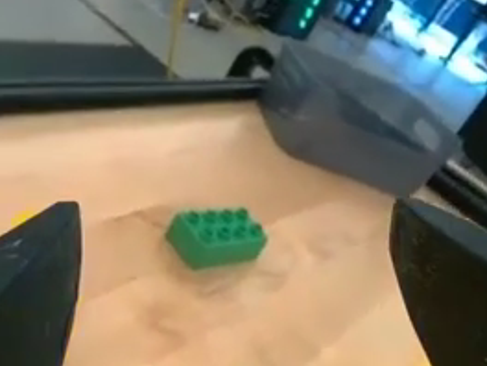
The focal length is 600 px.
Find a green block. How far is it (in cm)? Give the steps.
Position in the image: (218, 235)
Edges: (214, 209), (217, 265)
Apparent span = sqrt((217 - 214)**2 + (265 - 209)**2) = 56 px
True span ~ 3.5 cm
Distance from the camera = focal length * true span / apparent span = 600 * 3.5 / 56 = 37.5 cm
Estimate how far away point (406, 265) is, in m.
0.097
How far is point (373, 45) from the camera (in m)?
4.098
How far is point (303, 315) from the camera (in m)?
0.381
